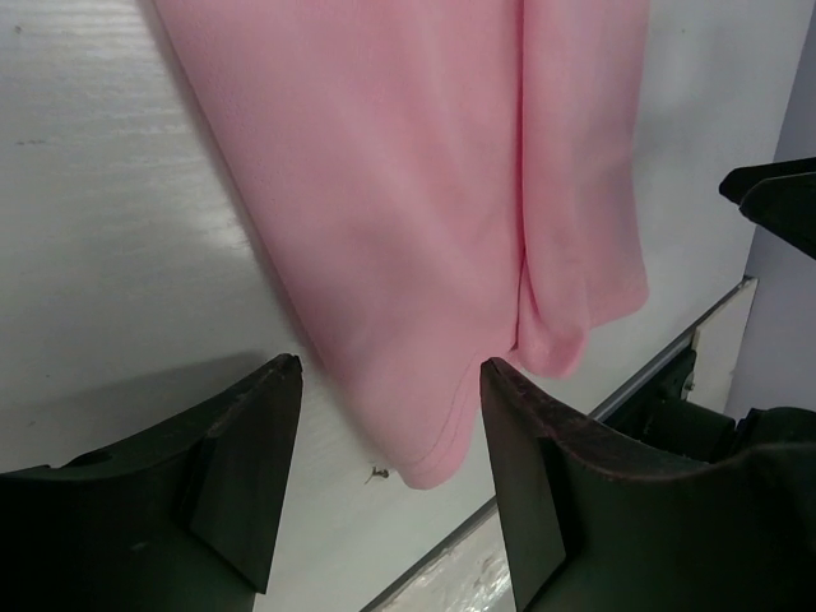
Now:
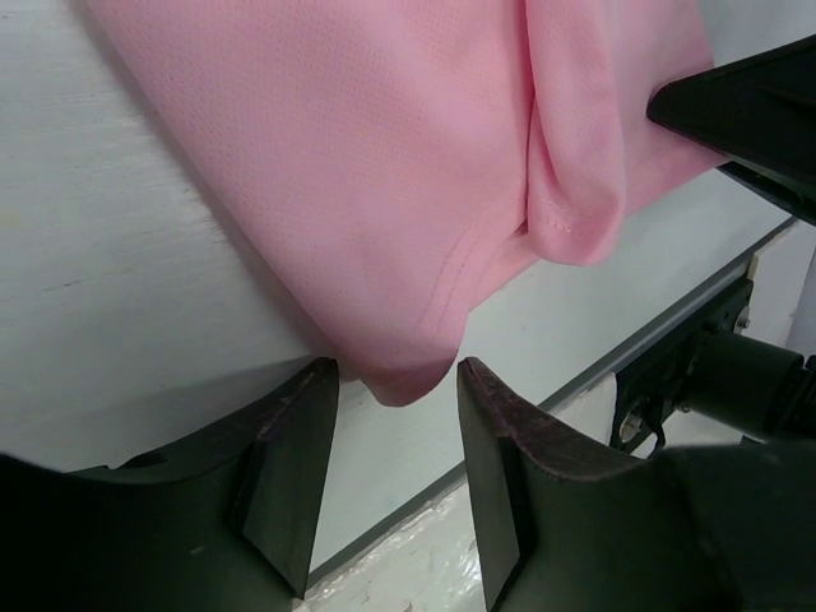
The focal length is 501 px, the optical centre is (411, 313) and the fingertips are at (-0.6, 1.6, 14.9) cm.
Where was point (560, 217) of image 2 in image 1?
[542, 342]
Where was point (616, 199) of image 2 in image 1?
[582, 331]
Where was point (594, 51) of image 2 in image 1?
[569, 235]
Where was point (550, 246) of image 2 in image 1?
[534, 363]
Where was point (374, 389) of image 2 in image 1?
[401, 472]
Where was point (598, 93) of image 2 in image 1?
[571, 261]
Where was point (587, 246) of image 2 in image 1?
[562, 365]
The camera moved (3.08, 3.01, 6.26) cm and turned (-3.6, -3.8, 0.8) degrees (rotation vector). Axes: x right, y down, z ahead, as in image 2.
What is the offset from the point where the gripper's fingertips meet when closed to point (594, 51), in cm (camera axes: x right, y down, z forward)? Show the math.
Same point in image 1: (569, 235)
Lens distortion: small
Corrected for the turn = (569, 235) rotated by (3.6, 3.8, -0.8) degrees = (607, 198)
Shift in y = 198 − 51 = 147 px
Pixels from centre = 198 − 313 = -115 px
Depth = (focal length × move down − pixels from centre × move ahead) / shift = (501 × 3.01 − (-115) × 6.26) / 147 = (1508.01 − (-719.9)) / 147 = 2227.91 / 147 = 15.2 cm
Right of the camera = (x − centre x) × depth / focal length = (594 − 411) × 15.2 / 501 = 5.6 cm
Down from the camera = (y − centre y) × depth / focal length = (51 − 313) × 15.2 / 501 = -7.9 cm
From the fingertips = (right, down, depth) − fingertips = (5.6, -7.9, 15.2) − (-0.6, 1.6, 14.9) = (6.2, -9.5, 0.3) cm
Between the fingers? no
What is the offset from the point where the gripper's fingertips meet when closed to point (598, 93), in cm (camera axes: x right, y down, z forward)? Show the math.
Same point in image 1: (571, 261)
Lens distortion: small
Corrected for the turn = (571, 261) rotated by (3.6, 3.8, -0.8) degrees = (609, 225)
Shift in y = 225 − 93 = 132 px
Pixels from centre = 225 − 313 = -88 px
Depth = (focal length × move down − pixels from centre × move ahead) / shift = (501 × 3.01 − (-88) × 6.26) / 132 = (1508.01 − (-550.88)) / 132 = 2058.89 / 132 = 15.6 cm
Right of the camera = (x − centre x) × depth / focal length = (598 − 411) × 15.6 / 501 = 5.8 cm
Down from the camera = (y − centre y) × depth / focal length = (93 − 313) × 15.6 / 501 = -6.9 cm
From the fingertips = (right, down, depth) − fingertips = (5.8, -6.9, 15.6) − (-0.6, 1.6, 14.9) = (6.4, -8.5, 0.7) cm
Between the fingers? no
